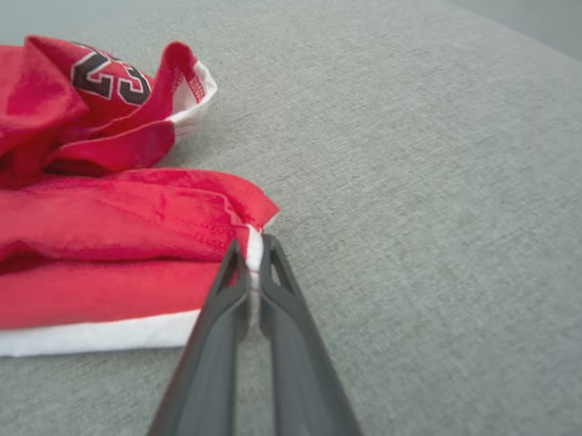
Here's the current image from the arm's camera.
Q1. Is the gap between the camera and the white hem at (22, 339) smaller than 200 millimeters?
A. No
B. Yes
A1. B. Yes

Q2. Would you say the point at (62, 268) is behind the point at (142, 41), depth-wise, from the camera's view?
A. No
B. Yes
A2. A. No

Q3. Would you say the point at (225, 342) is behind the point at (172, 187), depth-wise, from the camera's view?
A. No
B. Yes
A3. A. No

Q4. The point at (19, 349) closer than 200 millimeters to the lens?
A. Yes
B. No
A4. A. Yes

Q5. Kindly provide the distance between the point at (172, 187) and the white hem at (22, 339).
A. 31 millimeters
B. 124 millimeters
C. 49 millimeters
D. 78 millimeters
A5. D. 78 millimeters

Q6. Work out how far the point at (57, 110) is from the camera's viewpoint.
A. 244 millimeters
B. 114 millimeters
C. 523 millimeters
A6. B. 114 millimeters

Q7. i need the depth for the point at (96, 300)
A. 103 millimeters
B. 72 millimeters
A7. A. 103 millimeters

